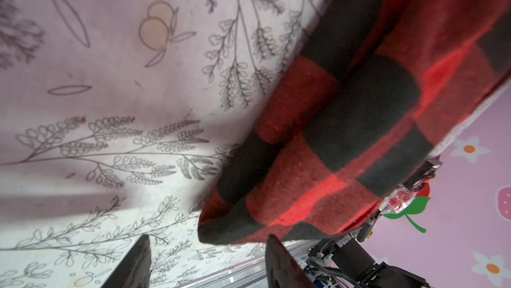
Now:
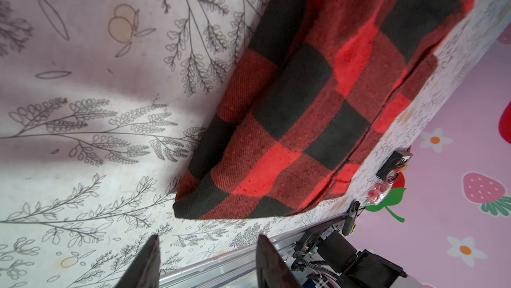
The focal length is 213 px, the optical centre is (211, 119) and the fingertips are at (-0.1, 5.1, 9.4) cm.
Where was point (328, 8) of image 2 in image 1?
[425, 12]
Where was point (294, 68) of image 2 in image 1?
[369, 89]
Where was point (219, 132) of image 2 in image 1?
[257, 152]
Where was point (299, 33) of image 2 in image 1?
[368, 40]
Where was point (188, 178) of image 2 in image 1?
[215, 199]
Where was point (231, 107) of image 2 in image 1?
[276, 126]
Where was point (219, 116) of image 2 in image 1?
[259, 135]
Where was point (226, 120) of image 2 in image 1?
[268, 140]
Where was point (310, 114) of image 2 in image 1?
[379, 146]
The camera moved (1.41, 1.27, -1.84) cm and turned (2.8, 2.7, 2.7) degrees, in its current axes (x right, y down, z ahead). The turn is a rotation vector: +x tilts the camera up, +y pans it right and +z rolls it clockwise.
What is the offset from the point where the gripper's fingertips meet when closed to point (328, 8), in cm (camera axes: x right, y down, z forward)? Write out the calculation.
Same point in image 1: (425, 12)
Lens distortion: small
Without the rotation = (425, 12) rotated by (-2.8, -2.7, -2.7) degrees = (397, 20)
Disparity in x = 397 - 328 = 69 px
Pixels from centre = 397 - 211 = 186 px
Depth = (focal length × move right - pixels from centre × move ahead) / disparity = (213 × 1.41 - 186 × (-1.84)) / 69 = (300.33 - (-342.24)) / 69 = 642.57 / 69 = 9.3 cm
Right of the camera ≈ 5.1 cm
Down from the camera ≈ -4.6 cm
From the fingertips = (right, down, depth) - fingertips = (5.1, -4.6, 9.3) - (-0.1, 5.1, 9.4) = (5.2, -9.7, -0.1) cm
Would closing now pinch that exact spot? no
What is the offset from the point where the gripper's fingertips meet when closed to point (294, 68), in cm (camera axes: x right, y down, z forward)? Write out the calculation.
Same point in image 1: (369, 89)
Lens distortion: small
Without the rotation = (369, 89) rotated by (-2.8, -2.7, -2.7) degrees = (352, 93)
Disparity in x = 352 - 294 = 58 px
Pixels from centre = 352 - 211 = 141 px
Depth = (focal length × move right - pixels from centre × move ahead) / disparity = (213 × 1.41 - 141 × (-1.84)) / 58 = (300.33 - (-259.44)) / 58 = 559.77 / 58 = 9.7 cm
Right of the camera = (x - centre x) × depth / focal length = (294 - 211) × 9.7 / 213 = 3.8 cm
Down from the camera = (y - centre y) × depth / focal length = (68 - 119) × 9.7 / 213 = -2.3 cm
From the fingertips = (right, down, depth) - fingertips = (3.8, -2.3, 9.7) - (-0.1, 5.1, 9.4) = (3.9, -7.4, 0.3) cm
Would closing now pinch that exact spot? no
